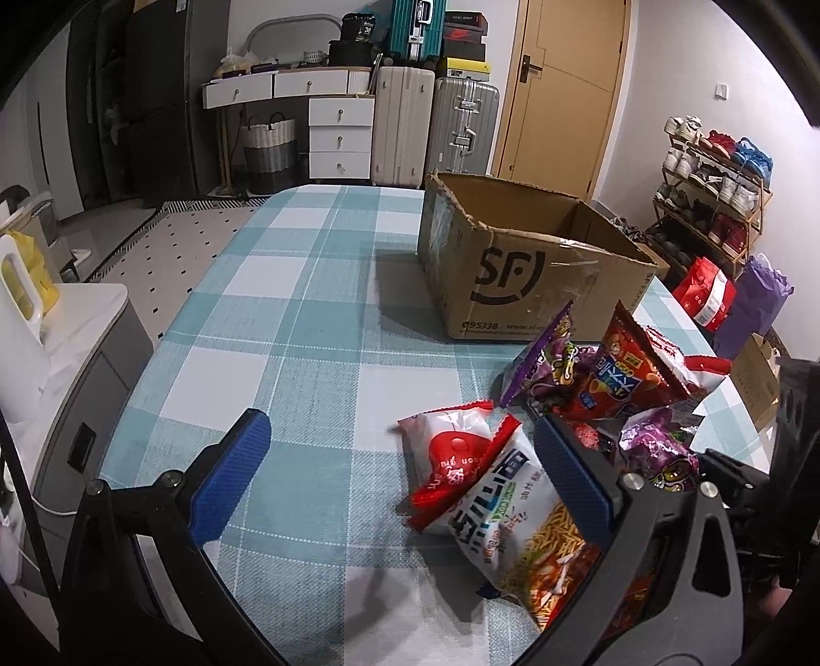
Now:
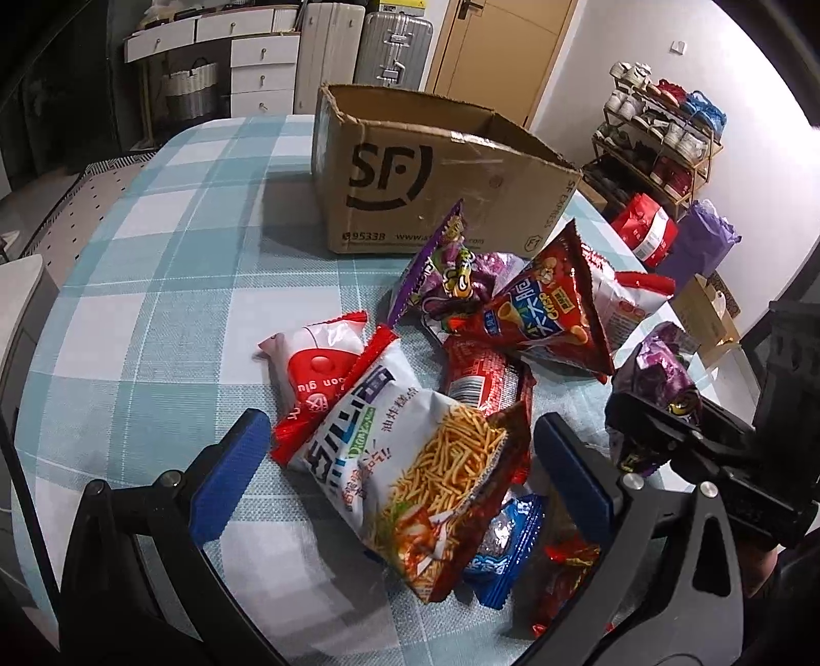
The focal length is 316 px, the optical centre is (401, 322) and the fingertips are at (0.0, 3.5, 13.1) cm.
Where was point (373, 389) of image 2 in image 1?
[512, 468]
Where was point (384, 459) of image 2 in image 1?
[521, 521]
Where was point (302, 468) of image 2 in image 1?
[443, 532]
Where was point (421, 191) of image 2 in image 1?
[532, 289]
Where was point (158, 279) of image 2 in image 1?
[280, 344]
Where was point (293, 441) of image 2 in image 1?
[433, 508]
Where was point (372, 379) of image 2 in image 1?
[510, 460]
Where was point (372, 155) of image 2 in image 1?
[497, 258]
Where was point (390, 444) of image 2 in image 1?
[526, 509]
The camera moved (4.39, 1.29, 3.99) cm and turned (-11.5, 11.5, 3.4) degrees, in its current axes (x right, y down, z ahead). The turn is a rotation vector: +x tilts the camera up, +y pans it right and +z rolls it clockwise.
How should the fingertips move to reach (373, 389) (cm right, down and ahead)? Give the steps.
Same point in image 1: (512, 468)
Lens distortion: too large to triangulate
Depth by eye ~ 13.3 cm
Right of the camera = (x - centre x) * depth / focal length = (373 - 401) * 13.3 / 316 = -1.2 cm
Down from the camera = (y - centre y) * depth / focal length = (389 - 322) * 13.3 / 316 = 2.8 cm
From the fingertips = (right, down, depth) - fingertips = (-1.2, 2.8, 13.3) - (0.0, 3.5, 13.1) = (-1.2, -0.7, 0.2) cm
Would the fingertips close on that exact spot? yes
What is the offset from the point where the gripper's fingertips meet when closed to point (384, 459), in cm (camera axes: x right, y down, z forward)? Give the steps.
Same point in image 1: (521, 521)
Lens distortion: too large to triangulate
Depth by eye ~ 11.6 cm
Right of the camera ~ -0.7 cm
Down from the camera ~ 5.4 cm
From the fingertips = (right, down, depth) - fingertips = (-0.7, 5.4, 11.6) - (0.0, 3.5, 13.1) = (-0.7, 1.9, -1.5) cm
Would the fingertips close on that exact spot? maybe
